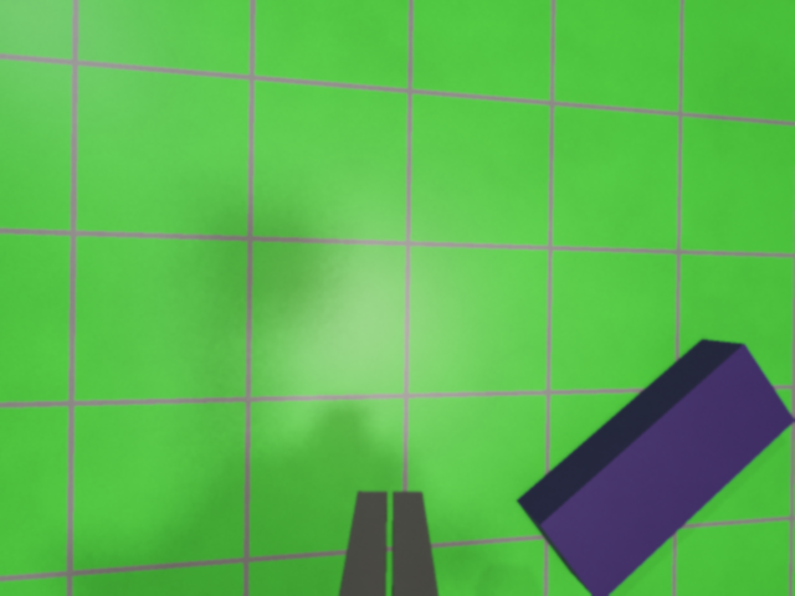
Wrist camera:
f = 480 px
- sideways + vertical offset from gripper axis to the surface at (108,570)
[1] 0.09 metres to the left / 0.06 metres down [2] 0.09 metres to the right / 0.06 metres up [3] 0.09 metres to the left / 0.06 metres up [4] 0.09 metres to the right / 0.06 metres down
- 1
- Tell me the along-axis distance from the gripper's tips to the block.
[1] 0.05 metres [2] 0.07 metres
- 1
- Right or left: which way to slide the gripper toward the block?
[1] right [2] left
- 1
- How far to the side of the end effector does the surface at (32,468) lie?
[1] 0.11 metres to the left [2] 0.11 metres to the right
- 1
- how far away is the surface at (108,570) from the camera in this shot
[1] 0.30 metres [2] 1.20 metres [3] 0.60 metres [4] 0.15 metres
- 4
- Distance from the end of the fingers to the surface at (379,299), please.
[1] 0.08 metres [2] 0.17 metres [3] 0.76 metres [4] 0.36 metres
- 1
